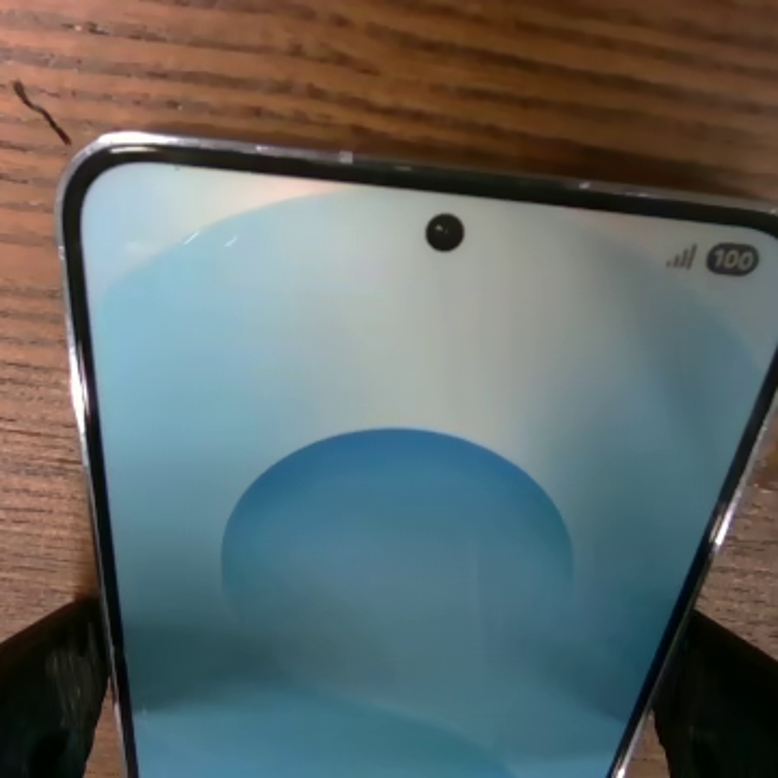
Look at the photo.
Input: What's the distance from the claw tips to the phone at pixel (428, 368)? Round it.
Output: about 0.04 meters
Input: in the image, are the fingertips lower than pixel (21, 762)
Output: no
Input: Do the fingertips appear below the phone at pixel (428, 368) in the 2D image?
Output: yes
